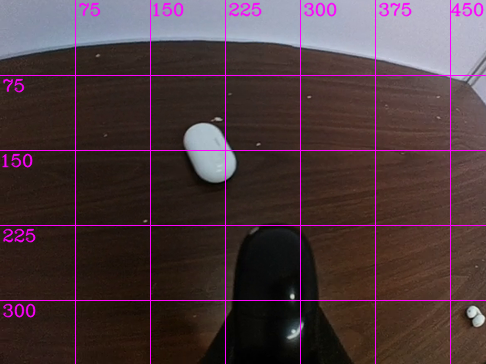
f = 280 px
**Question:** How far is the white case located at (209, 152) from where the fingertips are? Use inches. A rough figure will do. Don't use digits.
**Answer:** seven inches

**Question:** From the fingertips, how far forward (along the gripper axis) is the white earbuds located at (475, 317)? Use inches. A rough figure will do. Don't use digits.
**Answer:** three inches

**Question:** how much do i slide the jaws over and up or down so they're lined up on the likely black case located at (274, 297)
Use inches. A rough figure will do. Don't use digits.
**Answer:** zero inches left / one inch up

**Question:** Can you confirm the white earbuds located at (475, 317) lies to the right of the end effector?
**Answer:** yes

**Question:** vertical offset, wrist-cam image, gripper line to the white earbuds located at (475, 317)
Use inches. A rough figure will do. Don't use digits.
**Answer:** seven inches down

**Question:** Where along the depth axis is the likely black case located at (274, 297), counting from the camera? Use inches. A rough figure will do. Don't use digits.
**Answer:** three inches

